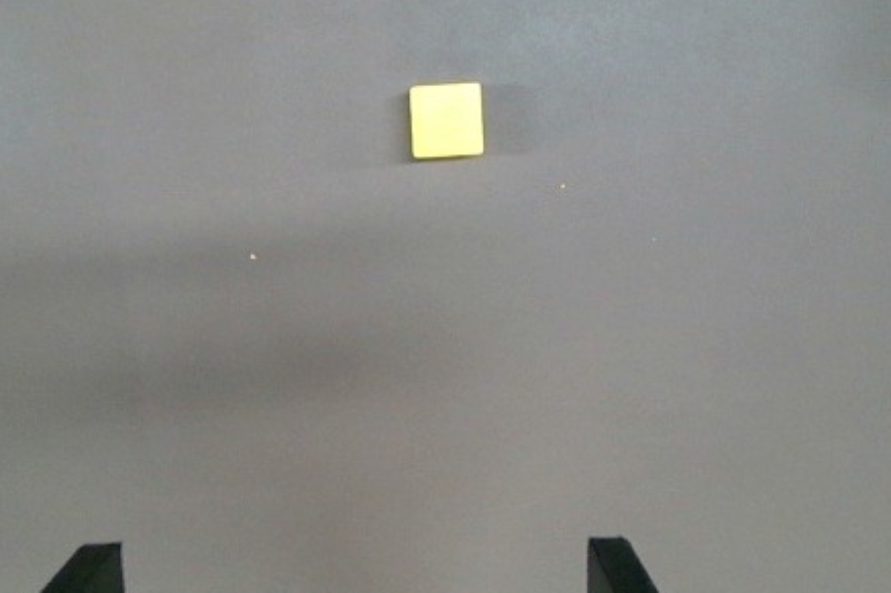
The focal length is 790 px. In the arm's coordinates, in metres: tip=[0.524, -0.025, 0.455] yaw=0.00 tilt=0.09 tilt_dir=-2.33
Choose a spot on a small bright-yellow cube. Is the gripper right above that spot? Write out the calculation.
Small bright-yellow cube: pixel (447, 117)
Spot straight below the gripper: (425, 238)
Gap right in the picture ~ 0.018 m
Gap up in the picture ~ 0.092 m
Picture right, in the arm's axes = (cos(yaw), sin(yaw)) = (cos(0.00), sin(0.00)) = (1.000, 0.000)
Picture up, in the arm's axes = (-sin(yaw), cos(yaw)) = (0.000, 1.000)
Move = gap right * picture right + gap up * picture up = 0.018 * (1.000, 0.000) + 0.092 * (0.000, 1.000) = (0.018, 0.092) m
Target = tip + move = (0.524, -0.025) + (0.018, 0.092) = (0.542, 0.067) m
Distance to move = sqrt(0.018**2 + 0.092**2) = 0.094 m
Lined up (within 0.02 m)? 0.094 >= 0.02, so no
